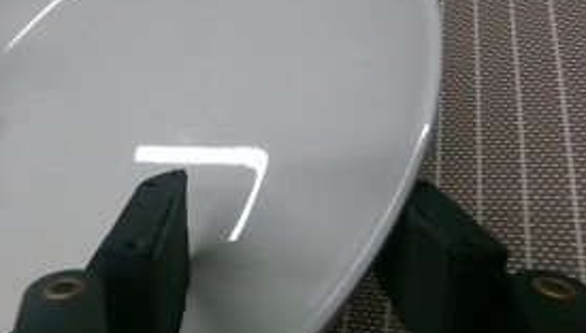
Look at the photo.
please estimate depth for the plate at (165, 56)
(in cm) Round it.
Answer: The depth of the plate at (165, 56) is 14 centimeters.
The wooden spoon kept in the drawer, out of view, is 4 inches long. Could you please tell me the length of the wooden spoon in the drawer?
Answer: 4 inches
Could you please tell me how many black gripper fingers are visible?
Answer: Two gripper fingers
For this photo, is the surface at (493, 69) or the surface at (501, 201) closer to the camera?
Answer: The nearer to the camera, of the surface at (493, 69) and the surface at (501, 201), is the surface at (501, 201).
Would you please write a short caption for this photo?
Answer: Black gripper at the edge of a glossy plate
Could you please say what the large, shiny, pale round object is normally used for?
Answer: It is a plate, normally used for serving or holding food.
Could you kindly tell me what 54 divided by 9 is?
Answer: 54 divided by 9 is 6.
